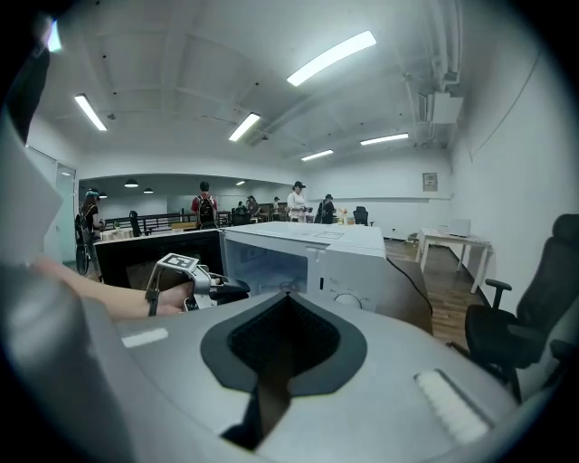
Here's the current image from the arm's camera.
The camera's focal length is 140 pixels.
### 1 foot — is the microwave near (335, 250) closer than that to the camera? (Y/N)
Y

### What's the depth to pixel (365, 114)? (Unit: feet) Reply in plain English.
Depth: 8.7 feet.

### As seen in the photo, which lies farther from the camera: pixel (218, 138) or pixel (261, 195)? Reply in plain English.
My answer is pixel (261, 195).

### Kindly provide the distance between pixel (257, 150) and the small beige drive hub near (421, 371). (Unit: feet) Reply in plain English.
I can't find the small beige drive hub in this picture.

